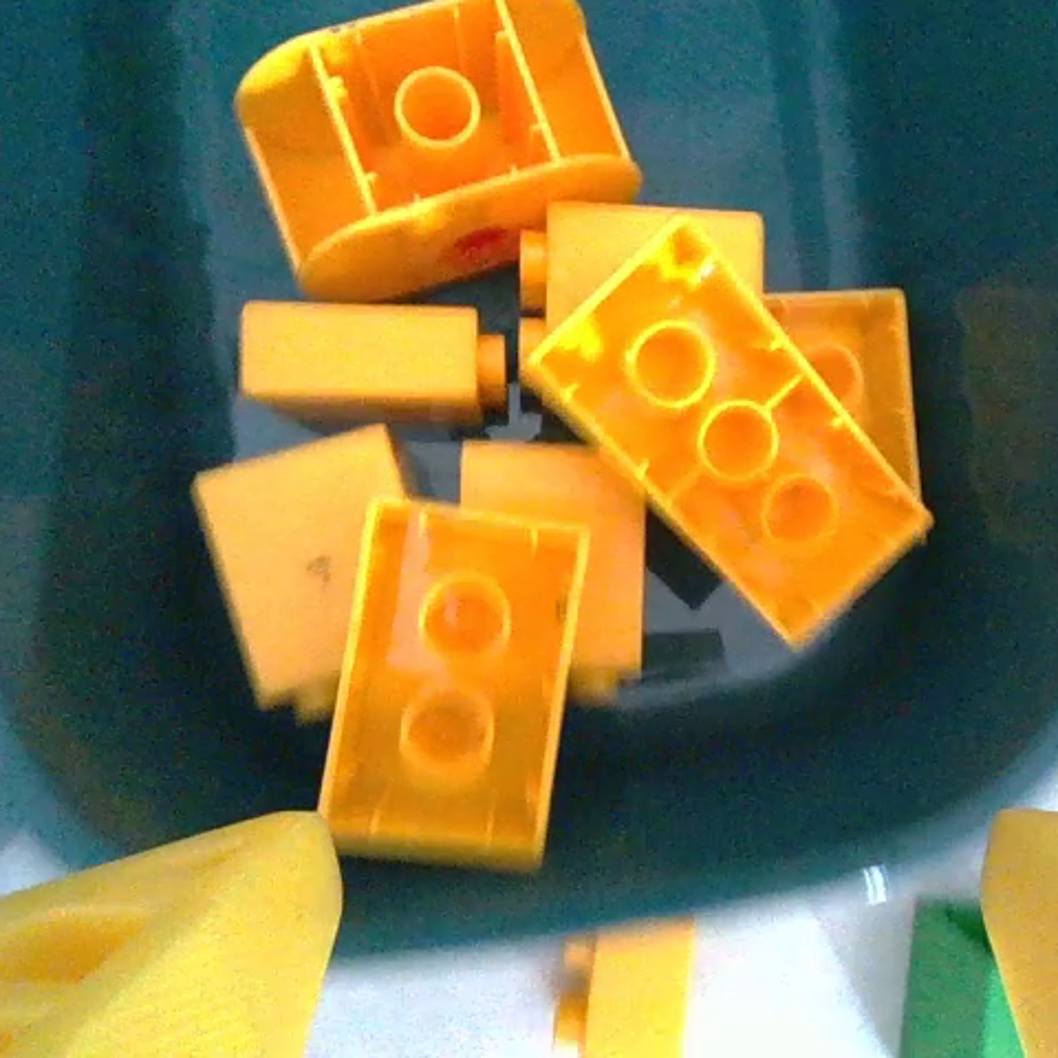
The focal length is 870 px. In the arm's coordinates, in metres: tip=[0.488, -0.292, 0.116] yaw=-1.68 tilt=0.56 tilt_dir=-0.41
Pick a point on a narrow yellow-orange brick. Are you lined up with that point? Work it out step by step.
Narrow yellow-orange brick: pixel (320, 362)
Where the gripper would land: (586, 746)
Gap right in the picture ~ -0.046 m
Gap up in the picture ~ 0.067 m
Picture right, in the arm's axes = (cos(yaw), sin(yaw)) = (cos(-1.68), sin(-1.68)) = (-0.109, -0.994)
Picture up, in the arm's axes = (-sin(yaw), cos(yaw)) = (0.994, -0.109)
Move = gap right * picture right + gap up * picture up = -0.046 * (-0.109, -0.994) + 0.067 * (0.994, -0.109) = (0.072, 0.038) m
Goal = tip + move = (0.488, -0.292) + (0.072, 0.038) = (0.560, -0.254) m
Length of the move = sqrt(0.072**2 + 0.038**2) = 0.081 m
Lined up (within 0.02 m)? 0.081 >= 0.02, so no
